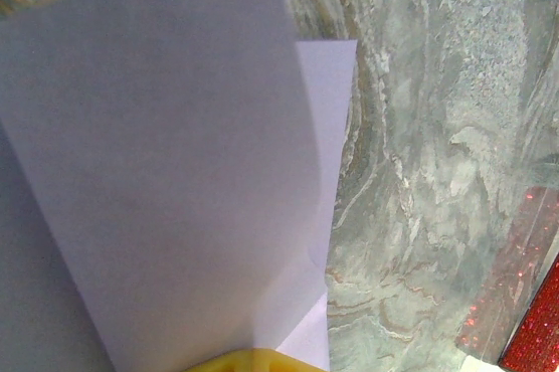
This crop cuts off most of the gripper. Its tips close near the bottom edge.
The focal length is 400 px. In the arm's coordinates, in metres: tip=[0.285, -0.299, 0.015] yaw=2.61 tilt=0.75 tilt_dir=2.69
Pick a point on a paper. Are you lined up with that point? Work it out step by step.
Paper: pixel (167, 163)
Spot straight below the gripper: (244, 368)
Offset right in the picture ≈ -0.018 m
Offset up in the picture ≈ 0.053 m
Picture right, in the arm's axes = (cos(yaw), sin(yaw)) = (cos(2.61), sin(2.61)) = (-0.862, 0.507)
Picture up, in the arm's axes = (-sin(yaw), cos(yaw)) = (-0.507, -0.862)
Move = offset right × picture right + offset up × picture up = -0.018 × (-0.862, 0.507) + 0.053 × (-0.507, -0.862) = (-0.011, -0.055) m
New position = tip + move = (0.285, -0.299) + (-0.011, -0.055) = (0.274, -0.354) m
Length of the move = √((-0.011)² + (-0.055)²) = 0.056 m
Lined up (within 0.02 m)? 0.056 ≥ 0.02, so no
